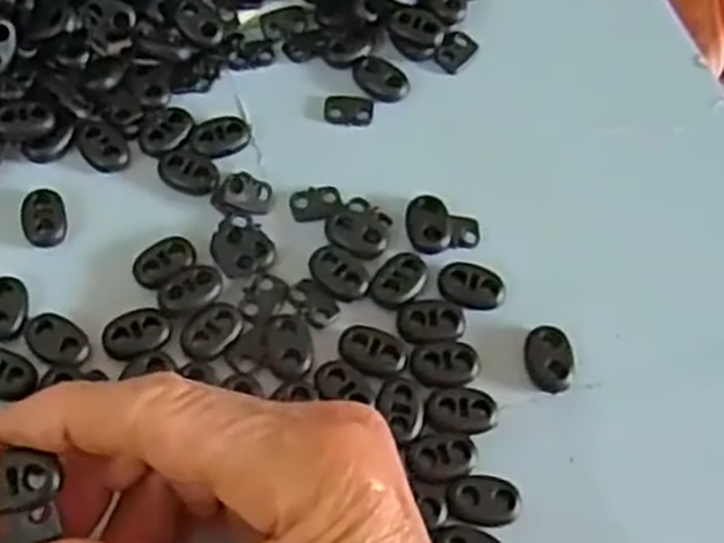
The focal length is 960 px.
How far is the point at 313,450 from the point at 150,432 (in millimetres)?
36

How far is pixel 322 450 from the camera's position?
20.7 centimetres

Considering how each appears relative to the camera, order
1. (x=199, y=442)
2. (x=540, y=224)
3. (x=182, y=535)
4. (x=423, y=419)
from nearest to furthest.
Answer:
(x=199, y=442)
(x=182, y=535)
(x=423, y=419)
(x=540, y=224)

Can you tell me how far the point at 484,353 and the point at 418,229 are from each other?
0.158 ft

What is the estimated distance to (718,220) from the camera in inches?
13.75

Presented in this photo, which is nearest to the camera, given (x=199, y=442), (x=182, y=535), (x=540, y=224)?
(x=199, y=442)

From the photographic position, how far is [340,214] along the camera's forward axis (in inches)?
12.99

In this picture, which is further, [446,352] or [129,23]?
[129,23]

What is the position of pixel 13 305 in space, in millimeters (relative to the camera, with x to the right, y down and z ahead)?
(-112, 11, 300)

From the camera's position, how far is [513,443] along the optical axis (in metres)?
0.30

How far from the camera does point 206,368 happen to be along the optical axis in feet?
0.98

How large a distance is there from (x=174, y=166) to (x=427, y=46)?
0.349 ft

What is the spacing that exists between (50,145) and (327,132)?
3.91 inches

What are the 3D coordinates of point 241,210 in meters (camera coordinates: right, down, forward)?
(-0.041, -0.021, 0.327)

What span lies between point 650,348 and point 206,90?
0.18 meters

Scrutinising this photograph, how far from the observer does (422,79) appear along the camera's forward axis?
1.188 ft

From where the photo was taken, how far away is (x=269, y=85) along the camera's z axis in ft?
1.17

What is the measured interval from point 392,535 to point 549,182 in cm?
17.5

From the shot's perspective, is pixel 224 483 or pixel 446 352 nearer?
pixel 224 483

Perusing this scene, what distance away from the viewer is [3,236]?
1.025ft

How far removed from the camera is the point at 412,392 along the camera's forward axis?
0.30 meters

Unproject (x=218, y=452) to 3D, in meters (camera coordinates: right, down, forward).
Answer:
(-0.031, 0.040, 0.207)
